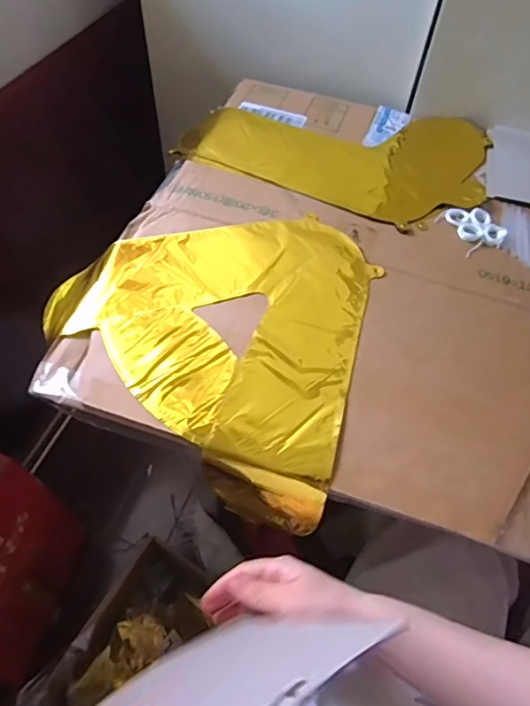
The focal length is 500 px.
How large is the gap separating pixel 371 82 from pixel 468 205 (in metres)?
0.312

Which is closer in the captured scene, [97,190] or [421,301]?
[421,301]

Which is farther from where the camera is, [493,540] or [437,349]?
[437,349]

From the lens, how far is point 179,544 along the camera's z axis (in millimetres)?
1176

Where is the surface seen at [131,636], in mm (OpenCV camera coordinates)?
(-207, 437, 824)

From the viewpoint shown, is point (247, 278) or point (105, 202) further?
point (105, 202)

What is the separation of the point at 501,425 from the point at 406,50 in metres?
0.562

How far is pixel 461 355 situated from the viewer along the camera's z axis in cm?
50.5

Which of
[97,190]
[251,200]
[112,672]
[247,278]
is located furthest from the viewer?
[97,190]

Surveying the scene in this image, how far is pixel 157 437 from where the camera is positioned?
447mm

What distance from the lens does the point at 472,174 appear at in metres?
0.663

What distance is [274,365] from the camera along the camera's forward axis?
1.584 ft

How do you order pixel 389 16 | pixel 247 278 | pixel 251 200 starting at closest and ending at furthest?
pixel 247 278 → pixel 251 200 → pixel 389 16

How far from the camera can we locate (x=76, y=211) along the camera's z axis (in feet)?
3.307

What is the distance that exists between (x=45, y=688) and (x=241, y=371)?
56.5 cm

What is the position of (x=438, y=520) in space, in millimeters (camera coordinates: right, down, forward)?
(142, 135, 421)

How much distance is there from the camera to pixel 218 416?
1.493 feet

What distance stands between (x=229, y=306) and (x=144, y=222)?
16.3 cm

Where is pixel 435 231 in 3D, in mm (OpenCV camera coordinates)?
(206, -148, 593)

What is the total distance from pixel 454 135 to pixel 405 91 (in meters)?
0.105

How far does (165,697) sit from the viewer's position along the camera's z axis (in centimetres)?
31.3

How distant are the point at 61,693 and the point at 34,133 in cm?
88.2

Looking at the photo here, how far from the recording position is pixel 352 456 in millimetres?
438
